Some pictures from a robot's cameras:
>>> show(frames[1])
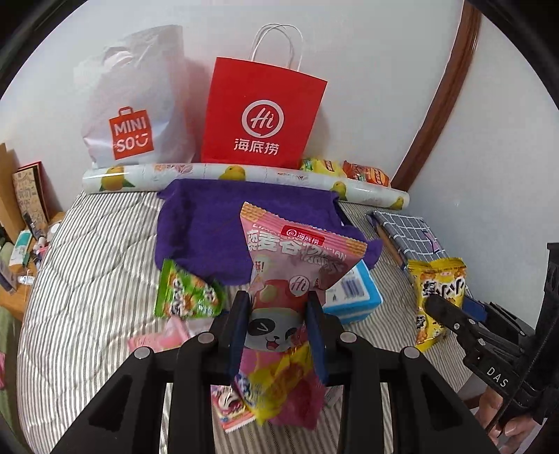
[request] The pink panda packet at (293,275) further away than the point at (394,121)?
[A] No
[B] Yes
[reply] A
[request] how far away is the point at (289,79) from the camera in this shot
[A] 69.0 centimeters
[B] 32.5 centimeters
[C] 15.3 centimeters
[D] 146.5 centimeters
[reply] B
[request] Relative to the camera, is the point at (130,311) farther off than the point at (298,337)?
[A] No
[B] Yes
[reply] B
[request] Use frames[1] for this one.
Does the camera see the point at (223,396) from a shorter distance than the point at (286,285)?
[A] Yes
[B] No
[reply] B
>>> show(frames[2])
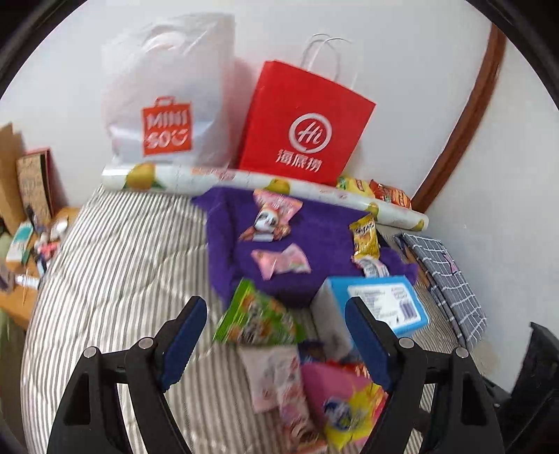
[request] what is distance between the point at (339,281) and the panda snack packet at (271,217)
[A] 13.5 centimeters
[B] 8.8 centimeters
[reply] A
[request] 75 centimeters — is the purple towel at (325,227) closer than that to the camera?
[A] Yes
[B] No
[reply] A
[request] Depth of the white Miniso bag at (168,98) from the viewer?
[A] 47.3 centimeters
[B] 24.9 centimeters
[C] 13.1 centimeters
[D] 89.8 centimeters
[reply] B
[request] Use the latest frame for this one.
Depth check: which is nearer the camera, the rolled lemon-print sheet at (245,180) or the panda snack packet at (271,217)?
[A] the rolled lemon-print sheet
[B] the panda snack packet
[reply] B
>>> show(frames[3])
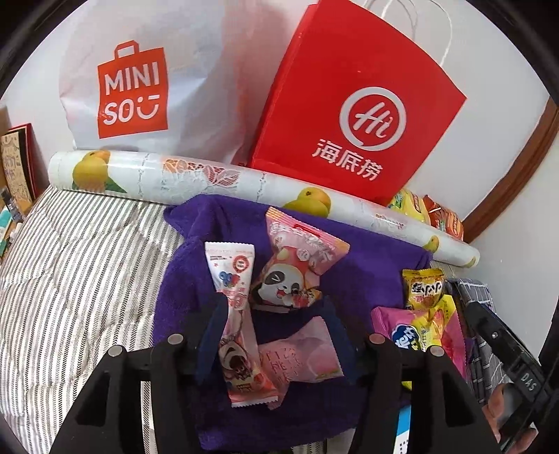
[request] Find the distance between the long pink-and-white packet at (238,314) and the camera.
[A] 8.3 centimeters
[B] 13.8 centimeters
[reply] B
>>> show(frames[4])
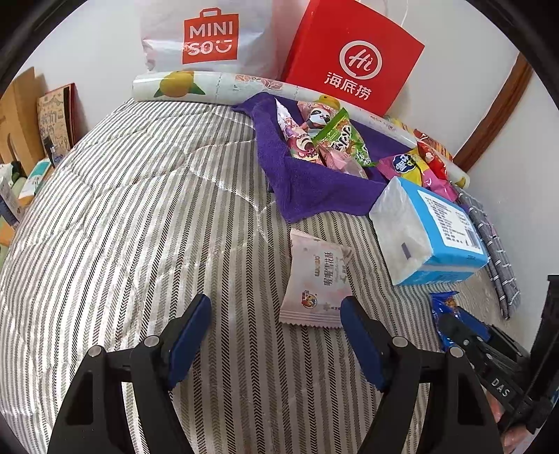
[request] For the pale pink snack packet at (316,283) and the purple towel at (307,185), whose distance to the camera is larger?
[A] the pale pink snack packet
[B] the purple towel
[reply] B
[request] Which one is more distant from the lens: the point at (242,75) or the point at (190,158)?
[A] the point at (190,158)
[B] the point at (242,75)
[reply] B
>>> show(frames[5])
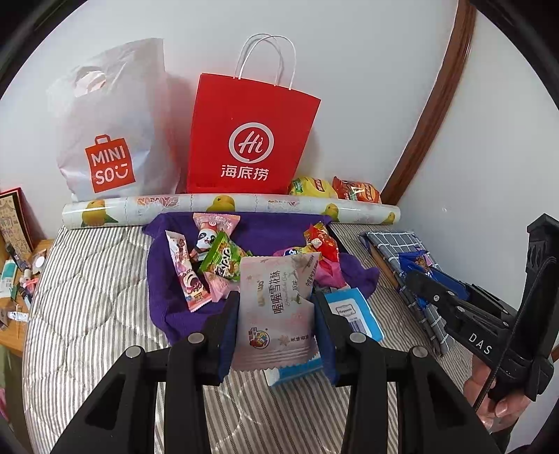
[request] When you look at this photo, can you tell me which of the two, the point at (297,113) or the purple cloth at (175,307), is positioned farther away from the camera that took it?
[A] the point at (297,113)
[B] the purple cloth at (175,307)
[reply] A
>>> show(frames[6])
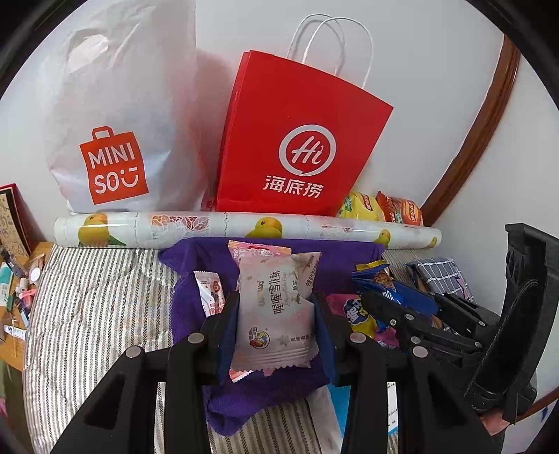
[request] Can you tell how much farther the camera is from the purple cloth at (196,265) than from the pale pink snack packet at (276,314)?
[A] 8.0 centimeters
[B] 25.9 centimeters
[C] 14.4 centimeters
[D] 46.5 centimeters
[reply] C
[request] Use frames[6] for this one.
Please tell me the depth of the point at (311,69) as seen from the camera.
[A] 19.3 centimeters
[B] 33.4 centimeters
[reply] A
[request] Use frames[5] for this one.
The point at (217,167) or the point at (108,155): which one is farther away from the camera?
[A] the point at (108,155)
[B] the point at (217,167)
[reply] B
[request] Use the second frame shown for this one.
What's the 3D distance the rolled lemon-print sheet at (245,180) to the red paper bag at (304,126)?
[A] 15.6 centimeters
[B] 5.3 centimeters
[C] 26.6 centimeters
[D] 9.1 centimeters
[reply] A
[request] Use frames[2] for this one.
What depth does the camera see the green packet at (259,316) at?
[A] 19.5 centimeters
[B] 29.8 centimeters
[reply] A
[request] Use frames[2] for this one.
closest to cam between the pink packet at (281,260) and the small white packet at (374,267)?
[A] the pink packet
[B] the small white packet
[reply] A
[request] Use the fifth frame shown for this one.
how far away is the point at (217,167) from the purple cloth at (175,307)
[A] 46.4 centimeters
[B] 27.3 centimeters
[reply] B
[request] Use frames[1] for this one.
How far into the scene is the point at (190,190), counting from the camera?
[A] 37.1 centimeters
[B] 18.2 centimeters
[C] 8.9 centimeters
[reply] A
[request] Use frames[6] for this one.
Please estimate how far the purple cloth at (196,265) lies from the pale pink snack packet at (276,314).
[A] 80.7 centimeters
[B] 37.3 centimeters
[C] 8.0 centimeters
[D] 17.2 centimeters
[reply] D
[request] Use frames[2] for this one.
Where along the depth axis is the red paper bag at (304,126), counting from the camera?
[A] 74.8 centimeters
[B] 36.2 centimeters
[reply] B
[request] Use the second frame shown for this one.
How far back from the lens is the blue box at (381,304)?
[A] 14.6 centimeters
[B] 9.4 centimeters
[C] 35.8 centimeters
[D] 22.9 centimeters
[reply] D
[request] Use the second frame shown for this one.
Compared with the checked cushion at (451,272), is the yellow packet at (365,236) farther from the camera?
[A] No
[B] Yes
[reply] A
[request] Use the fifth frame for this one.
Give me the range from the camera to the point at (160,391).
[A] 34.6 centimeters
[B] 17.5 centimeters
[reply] B
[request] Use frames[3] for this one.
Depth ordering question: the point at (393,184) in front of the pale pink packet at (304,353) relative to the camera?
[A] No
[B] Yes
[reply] A
